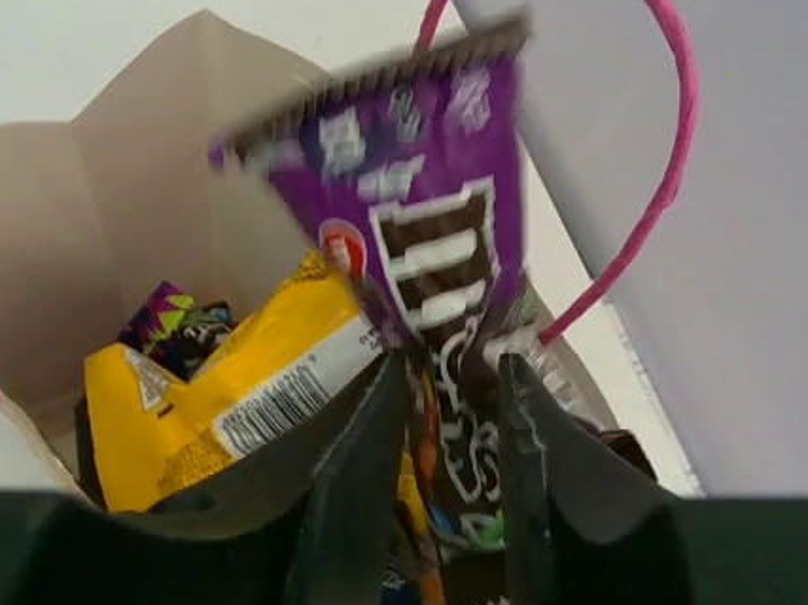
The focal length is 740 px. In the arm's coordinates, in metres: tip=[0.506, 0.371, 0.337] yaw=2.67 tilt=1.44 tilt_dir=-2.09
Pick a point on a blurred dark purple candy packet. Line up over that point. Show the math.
Blurred dark purple candy packet: pixel (426, 203)
Where the gripper would land: (449, 371)
Error right in the picture ≈ -0.016 m
Error up in the picture ≈ 0.010 m
Picture right, in the arm's axes = (cos(yaw), sin(yaw)) = (cos(2.67), sin(2.67)) = (-0.891, 0.454)
Picture up, in the arm's axes = (-sin(yaw), cos(yaw)) = (-0.454, -0.891)
Move = error right × picture right + error up × picture up = -0.016 × (-0.891, 0.454) + 0.010 × (-0.454, -0.891) = (0.010, -0.016) m
New position = tip + move = (0.506, 0.371) + (0.010, -0.016) = (0.516, 0.355) m
Distance to move = √(0.010² + (-0.016)²) = 0.019 m
Lined up to begin with (within 0.02 m)? 0.019 < 0.02, so yes
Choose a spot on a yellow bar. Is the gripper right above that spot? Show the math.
Yellow bar: pixel (226, 373)
Where the gripper would land: (449, 371)
Error right in the picture ≈ -0.044 m
Error up in the picture ≈ 0.019 m
Picture right, in the arm's axes = (cos(yaw), sin(yaw)) = (cos(2.67), sin(2.67)) = (-0.891, 0.454)
Picture up, in the arm's axes = (-sin(yaw), cos(yaw)) = (-0.454, -0.891)
Move = error right × picture right + error up × picture up = -0.044 × (-0.891, 0.454) + 0.019 × (-0.454, -0.891) = (0.031, -0.037) m
New position = tip + move = (0.506, 0.371) + (0.031, -0.037) = (0.537, 0.334) m
Distance to move = √(0.031² + (-0.037)²) = 0.048 m
Lined up (within 0.02 m)? 0.048 ≥ 0.02, so no
